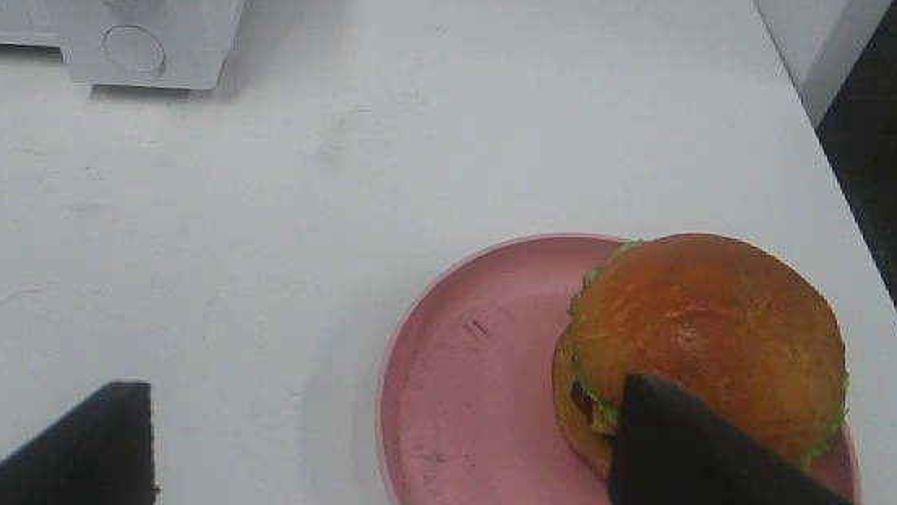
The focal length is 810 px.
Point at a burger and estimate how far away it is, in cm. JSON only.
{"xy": [699, 310], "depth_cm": 29.0}
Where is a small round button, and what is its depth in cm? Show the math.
Position in the image: (133, 47)
Opposite edges: (104, 48), (163, 48)
Apparent size = 163 − 104 = 59 px
Physical size ≈ 3.6 cm
Depth = focal length × physical size ÷ apparent size = 810 × 3.6 ÷ 59 = 49.4 cm
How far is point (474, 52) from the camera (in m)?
0.576
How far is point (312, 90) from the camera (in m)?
0.545
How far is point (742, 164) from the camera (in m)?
0.510
